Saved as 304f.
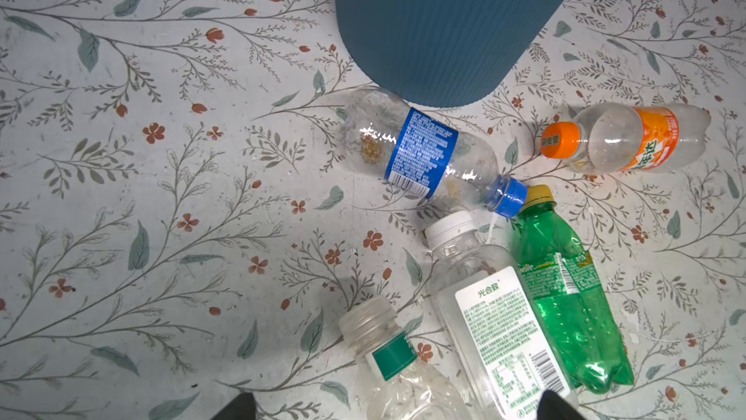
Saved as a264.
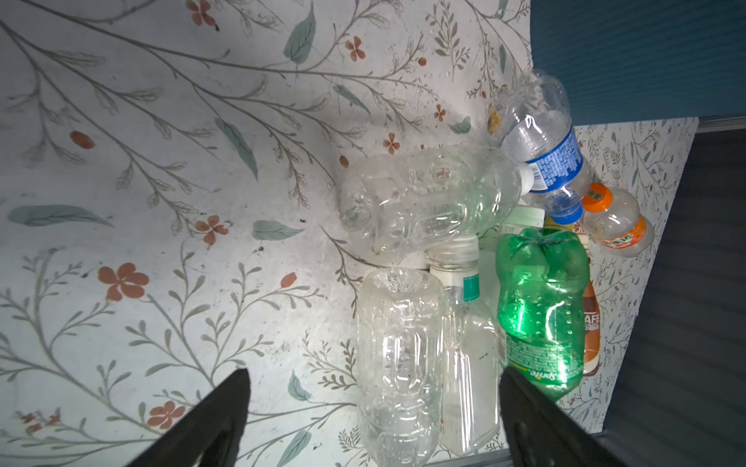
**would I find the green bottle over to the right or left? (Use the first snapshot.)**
Right.

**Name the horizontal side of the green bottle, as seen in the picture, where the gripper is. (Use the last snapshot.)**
Left.

